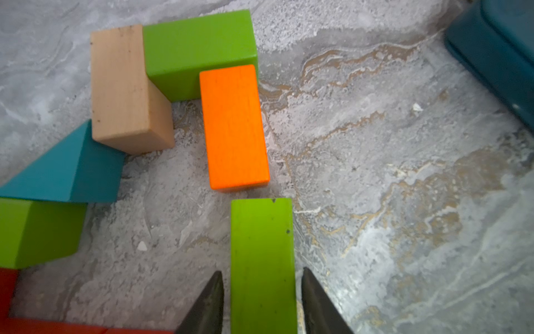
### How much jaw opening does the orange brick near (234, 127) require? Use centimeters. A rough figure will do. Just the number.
3

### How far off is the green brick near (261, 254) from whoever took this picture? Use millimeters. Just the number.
87

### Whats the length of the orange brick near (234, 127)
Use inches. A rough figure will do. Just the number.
2

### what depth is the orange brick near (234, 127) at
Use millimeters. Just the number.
94

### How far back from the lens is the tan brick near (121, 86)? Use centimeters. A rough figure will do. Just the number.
10

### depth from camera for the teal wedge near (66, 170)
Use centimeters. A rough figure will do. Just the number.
9

